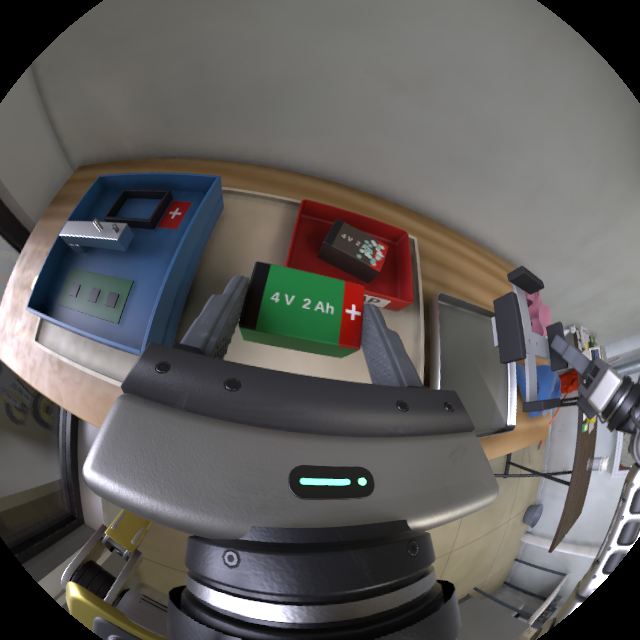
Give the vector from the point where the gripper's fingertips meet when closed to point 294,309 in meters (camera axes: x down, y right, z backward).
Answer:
(0.005, -0.006, 0.013)

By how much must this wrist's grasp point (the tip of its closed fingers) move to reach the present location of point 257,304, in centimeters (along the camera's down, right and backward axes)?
(0.2, -2.8, 1.7)

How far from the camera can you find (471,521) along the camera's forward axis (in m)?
0.96

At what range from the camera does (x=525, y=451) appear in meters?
1.25

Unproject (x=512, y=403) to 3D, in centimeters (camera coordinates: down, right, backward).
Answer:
(15.0, 34.5, -29.8)

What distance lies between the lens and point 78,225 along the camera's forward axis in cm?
14.9

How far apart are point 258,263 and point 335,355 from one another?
83 millimetres

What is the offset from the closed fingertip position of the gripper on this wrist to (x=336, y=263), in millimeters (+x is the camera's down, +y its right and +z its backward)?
(-59, 30, -132)

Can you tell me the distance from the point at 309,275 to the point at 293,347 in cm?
5.0

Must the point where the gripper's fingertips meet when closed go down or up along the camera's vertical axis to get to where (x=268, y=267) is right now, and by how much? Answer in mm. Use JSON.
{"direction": "up", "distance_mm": 22}

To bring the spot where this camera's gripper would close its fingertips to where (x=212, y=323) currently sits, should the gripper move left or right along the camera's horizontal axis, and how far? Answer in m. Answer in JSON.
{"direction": "left", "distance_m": 0.036}

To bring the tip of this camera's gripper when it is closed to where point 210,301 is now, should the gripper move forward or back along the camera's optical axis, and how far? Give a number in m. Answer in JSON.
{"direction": "back", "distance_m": 0.046}

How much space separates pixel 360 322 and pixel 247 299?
0.07 m

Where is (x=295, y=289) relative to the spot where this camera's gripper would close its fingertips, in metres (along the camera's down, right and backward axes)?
(-0.008, -0.006, 0.009)

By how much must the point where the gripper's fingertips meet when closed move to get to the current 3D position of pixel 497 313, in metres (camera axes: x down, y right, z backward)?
(0.004, 0.197, -0.045)

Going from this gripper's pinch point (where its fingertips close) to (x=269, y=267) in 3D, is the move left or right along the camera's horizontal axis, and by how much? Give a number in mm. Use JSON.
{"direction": "left", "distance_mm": 23}

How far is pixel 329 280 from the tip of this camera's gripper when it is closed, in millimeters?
22

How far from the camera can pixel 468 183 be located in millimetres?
304

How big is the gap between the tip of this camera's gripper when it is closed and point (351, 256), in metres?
0.13

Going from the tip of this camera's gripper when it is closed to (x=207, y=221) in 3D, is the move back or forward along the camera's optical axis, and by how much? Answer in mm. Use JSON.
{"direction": "forward", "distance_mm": 86}
